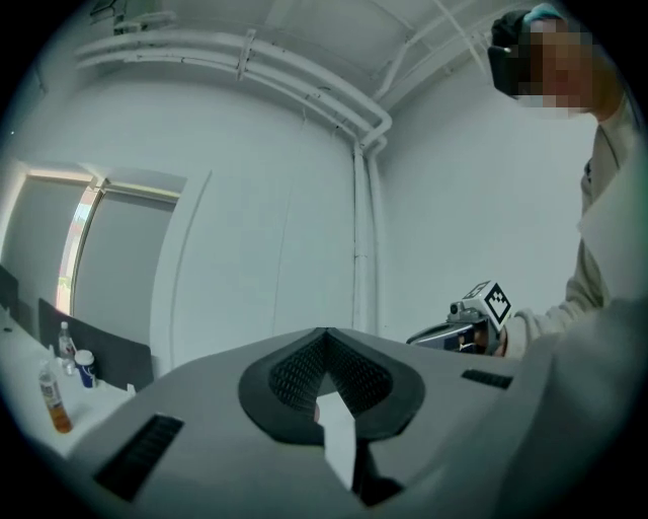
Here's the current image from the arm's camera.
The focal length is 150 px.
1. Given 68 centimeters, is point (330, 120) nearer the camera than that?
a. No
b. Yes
a
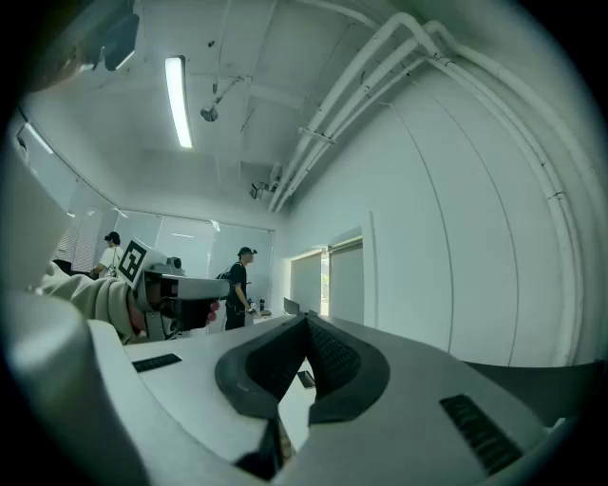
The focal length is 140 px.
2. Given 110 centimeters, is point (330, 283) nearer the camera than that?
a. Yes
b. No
b
